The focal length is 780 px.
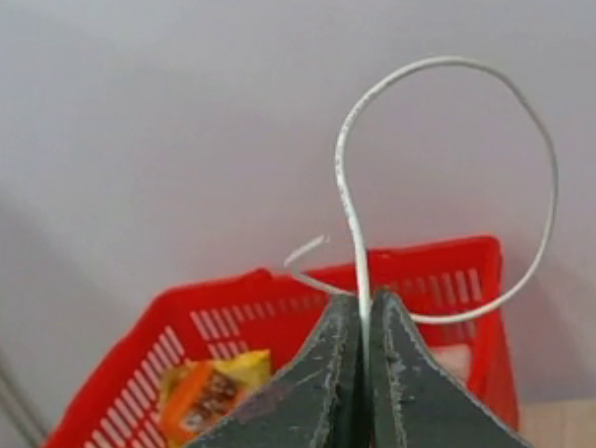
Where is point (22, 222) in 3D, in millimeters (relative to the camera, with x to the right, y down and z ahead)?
(-355, -4, 1050)

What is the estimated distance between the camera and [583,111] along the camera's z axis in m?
0.742

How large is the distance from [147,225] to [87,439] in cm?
27.0

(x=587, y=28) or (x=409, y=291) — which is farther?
(x=409, y=291)

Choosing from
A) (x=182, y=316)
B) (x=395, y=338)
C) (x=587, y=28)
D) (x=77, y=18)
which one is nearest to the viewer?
(x=395, y=338)

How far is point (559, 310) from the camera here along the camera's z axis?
2.844 ft

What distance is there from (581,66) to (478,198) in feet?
0.597

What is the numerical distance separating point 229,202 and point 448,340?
0.304 meters

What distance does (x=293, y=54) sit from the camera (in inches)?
31.87

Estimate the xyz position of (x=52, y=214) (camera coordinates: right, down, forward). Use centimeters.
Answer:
(-31.1, -1.4, 102.8)

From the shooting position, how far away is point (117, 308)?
1080 millimetres

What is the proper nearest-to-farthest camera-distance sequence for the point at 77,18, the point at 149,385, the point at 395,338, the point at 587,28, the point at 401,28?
the point at 395,338, the point at 587,28, the point at 401,28, the point at 77,18, the point at 149,385

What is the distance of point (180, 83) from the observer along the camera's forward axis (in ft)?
2.856

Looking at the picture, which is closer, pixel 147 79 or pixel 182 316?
pixel 147 79

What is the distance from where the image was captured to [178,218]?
3.181ft

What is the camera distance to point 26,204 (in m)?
1.033

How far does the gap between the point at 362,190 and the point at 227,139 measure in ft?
0.534

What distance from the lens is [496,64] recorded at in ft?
2.447

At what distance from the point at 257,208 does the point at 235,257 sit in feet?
0.271

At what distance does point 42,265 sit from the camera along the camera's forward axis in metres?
1.080

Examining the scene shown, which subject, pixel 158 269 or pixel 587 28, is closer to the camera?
pixel 587 28

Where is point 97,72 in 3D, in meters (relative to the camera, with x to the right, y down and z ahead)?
(-0.223, -0.172, 0.895)
